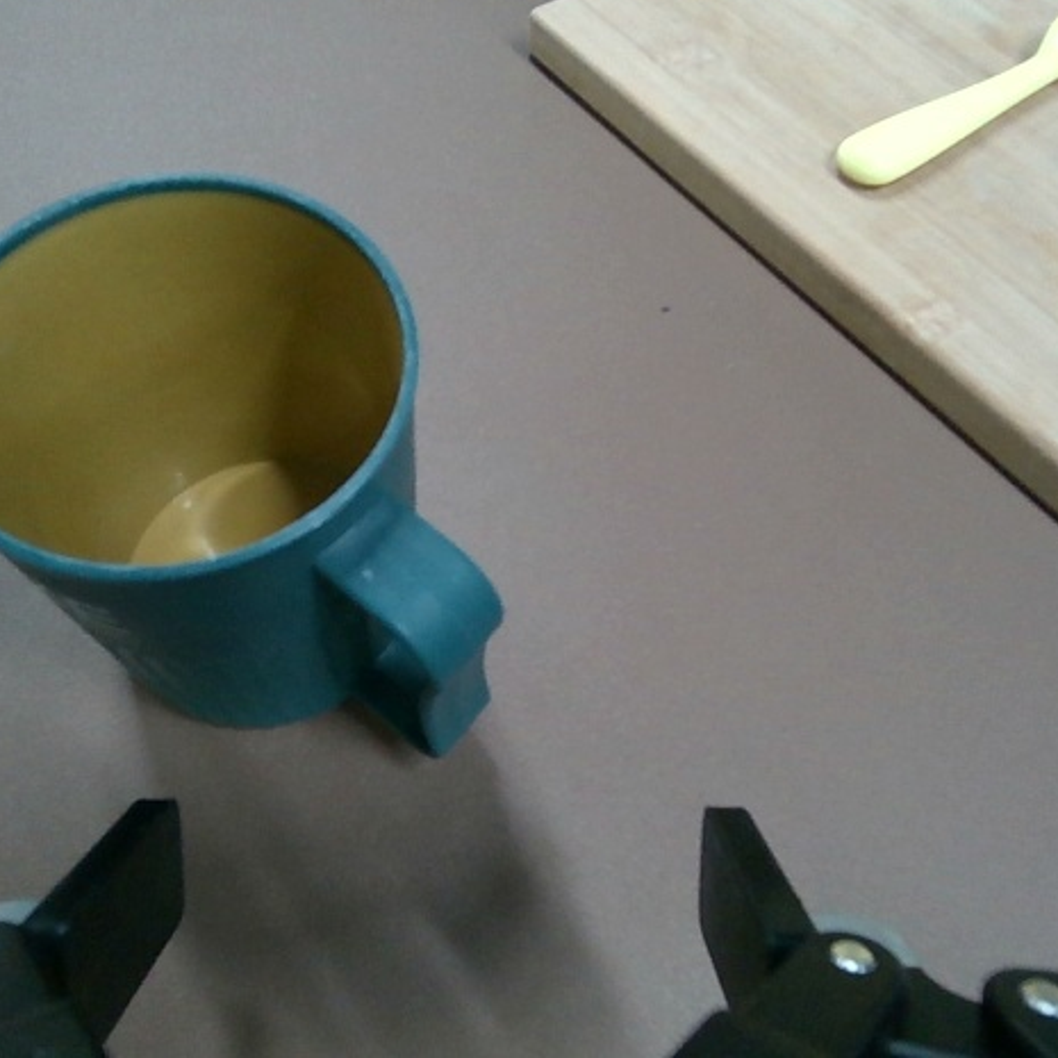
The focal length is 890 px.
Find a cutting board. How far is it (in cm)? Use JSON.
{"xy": [1029, 278], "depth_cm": 27.4}
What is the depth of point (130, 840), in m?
0.133
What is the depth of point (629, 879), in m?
0.202
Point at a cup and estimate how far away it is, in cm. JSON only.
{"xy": [160, 387], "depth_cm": 20.1}
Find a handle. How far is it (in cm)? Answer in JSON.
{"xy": [433, 604], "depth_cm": 14.0}
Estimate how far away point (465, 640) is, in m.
0.143
